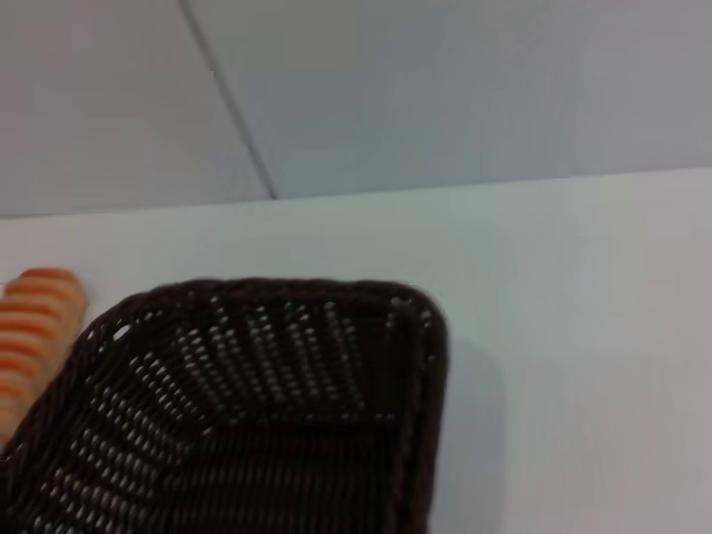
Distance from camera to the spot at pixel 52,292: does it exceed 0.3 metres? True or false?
True
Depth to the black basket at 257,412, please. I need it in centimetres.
It's roughly 44.6 centimetres from the lens.
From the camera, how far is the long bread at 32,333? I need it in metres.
Somewhere near 0.475 metres.
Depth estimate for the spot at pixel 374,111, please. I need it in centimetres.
It's roughly 48.9 centimetres from the lens.
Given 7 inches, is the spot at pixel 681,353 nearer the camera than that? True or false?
False
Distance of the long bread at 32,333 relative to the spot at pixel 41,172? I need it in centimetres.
They're about 16.4 centimetres apart.
